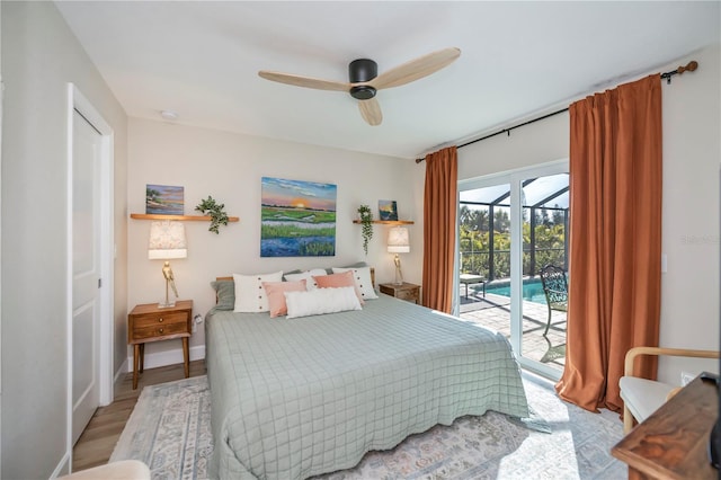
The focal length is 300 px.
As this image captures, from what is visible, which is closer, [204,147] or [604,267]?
[604,267]

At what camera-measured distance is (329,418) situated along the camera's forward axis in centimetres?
157

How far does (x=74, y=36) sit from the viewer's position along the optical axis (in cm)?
179

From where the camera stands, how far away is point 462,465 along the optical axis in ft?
5.65

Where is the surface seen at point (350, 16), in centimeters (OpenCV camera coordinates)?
(-5, -121, 161)

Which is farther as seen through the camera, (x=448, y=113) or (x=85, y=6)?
(x=448, y=113)

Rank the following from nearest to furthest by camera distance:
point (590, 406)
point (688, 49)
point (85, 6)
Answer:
1. point (85, 6)
2. point (688, 49)
3. point (590, 406)

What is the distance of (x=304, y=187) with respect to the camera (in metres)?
3.77

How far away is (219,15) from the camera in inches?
63.9

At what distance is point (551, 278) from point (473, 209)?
47.7 inches

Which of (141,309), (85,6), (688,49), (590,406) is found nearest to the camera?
(85,6)

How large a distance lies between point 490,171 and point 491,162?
100 mm

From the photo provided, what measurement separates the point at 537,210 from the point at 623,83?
118cm

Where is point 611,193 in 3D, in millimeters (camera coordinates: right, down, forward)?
(1927, -359, 2287)

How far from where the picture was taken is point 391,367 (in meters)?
1.80

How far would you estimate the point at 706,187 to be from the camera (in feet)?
6.13

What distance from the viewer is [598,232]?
2.35 metres

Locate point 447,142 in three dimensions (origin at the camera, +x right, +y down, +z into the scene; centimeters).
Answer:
(112, -125, 380)

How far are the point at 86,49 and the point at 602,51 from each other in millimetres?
3323

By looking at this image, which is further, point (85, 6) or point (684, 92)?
point (684, 92)

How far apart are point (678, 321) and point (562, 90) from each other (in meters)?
1.88

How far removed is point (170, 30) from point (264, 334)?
2.07 meters

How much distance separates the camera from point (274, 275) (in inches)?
128
